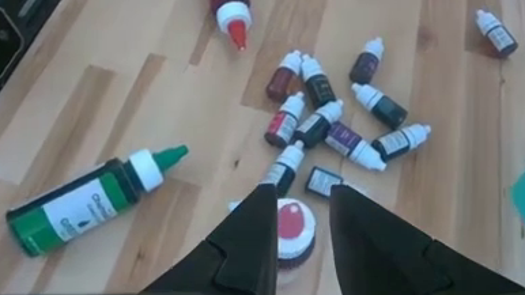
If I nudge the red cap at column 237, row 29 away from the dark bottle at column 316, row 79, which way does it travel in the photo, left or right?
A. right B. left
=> B
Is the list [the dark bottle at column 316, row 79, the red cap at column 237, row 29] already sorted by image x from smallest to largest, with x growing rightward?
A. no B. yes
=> A
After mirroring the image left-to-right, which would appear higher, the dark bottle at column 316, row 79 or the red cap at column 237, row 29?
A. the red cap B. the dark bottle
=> A
